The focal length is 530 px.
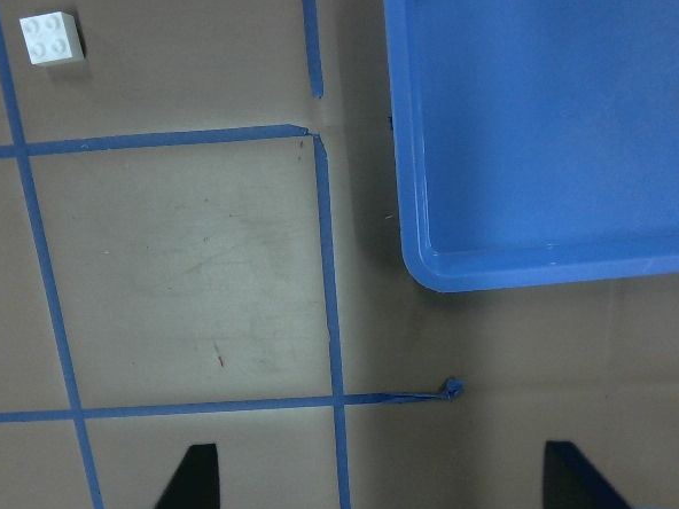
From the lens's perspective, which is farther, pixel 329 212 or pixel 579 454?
pixel 329 212

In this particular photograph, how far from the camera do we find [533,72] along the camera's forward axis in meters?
0.406

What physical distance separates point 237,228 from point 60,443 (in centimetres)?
27.1

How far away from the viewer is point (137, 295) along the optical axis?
46.0cm

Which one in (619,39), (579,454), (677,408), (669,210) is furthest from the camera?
(677,408)

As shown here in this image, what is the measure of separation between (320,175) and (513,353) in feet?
0.750

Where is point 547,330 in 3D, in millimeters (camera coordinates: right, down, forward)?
(181, 66, 460)

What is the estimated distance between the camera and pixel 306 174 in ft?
1.415

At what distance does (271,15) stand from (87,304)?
11.24 inches

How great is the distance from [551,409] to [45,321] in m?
0.457

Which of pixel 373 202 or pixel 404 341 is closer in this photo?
pixel 373 202

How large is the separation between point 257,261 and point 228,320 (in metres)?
0.060

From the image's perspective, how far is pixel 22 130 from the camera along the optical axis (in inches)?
16.81

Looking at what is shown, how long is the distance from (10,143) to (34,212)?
5.7 centimetres

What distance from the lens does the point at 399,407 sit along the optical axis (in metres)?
0.482

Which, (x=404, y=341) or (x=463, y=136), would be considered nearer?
(x=463, y=136)

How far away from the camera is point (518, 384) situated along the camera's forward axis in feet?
1.555

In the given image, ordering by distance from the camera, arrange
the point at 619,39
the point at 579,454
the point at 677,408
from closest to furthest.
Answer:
the point at 579,454 → the point at 619,39 → the point at 677,408

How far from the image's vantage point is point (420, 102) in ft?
1.353

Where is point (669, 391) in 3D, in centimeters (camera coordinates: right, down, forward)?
(29.5, 12.3, 47.3)

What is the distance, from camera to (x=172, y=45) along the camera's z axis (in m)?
0.409

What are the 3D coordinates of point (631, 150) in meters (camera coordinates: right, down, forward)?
(0.230, -0.082, 0.418)

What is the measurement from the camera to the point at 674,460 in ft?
1.608
